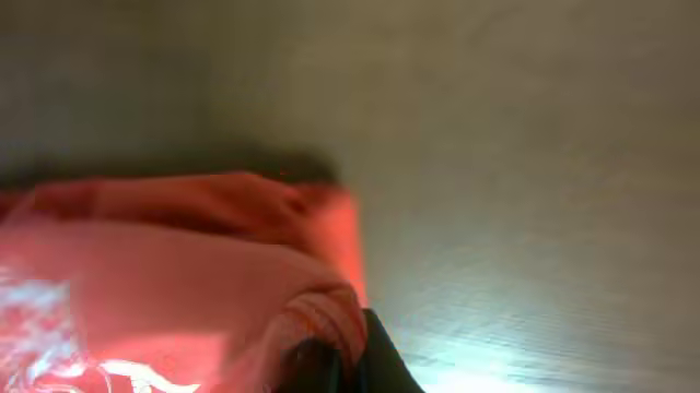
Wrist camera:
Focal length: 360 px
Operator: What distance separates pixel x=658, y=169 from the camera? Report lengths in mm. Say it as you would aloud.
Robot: one hundred ninety-five millimetres
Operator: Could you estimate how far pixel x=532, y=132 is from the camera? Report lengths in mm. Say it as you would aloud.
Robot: one hundred ninety-one millimetres
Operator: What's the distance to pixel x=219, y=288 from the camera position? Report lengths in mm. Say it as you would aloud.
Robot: one hundred sixty-six millimetres
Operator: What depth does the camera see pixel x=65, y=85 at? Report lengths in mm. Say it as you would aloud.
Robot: one hundred seventy-seven millimetres
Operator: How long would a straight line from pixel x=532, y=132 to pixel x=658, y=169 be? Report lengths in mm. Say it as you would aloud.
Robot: seventy-six millimetres
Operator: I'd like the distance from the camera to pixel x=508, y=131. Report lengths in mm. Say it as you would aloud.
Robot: one hundred ninety millimetres
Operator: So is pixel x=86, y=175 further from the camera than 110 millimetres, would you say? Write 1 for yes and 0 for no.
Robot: 1
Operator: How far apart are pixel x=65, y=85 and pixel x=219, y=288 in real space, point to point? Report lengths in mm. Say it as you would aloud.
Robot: one hundred thirty millimetres
